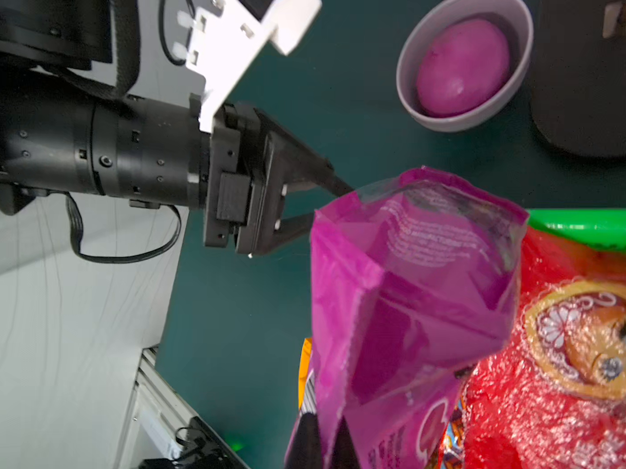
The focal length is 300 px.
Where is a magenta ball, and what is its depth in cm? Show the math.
Location: (463, 73)
Endpoints: (449, 26), (474, 107)
Span in pixels = √((474 − 449)² + (107 − 26)²) = 85 px
Actual span ≈ 7.5 cm
Depth = focal length × actual span ÷ span in pixels = 300 × 7.5 ÷ 85 = 26.5 cm
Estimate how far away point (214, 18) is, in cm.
15.3
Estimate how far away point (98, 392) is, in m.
0.616
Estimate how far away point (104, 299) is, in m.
0.568
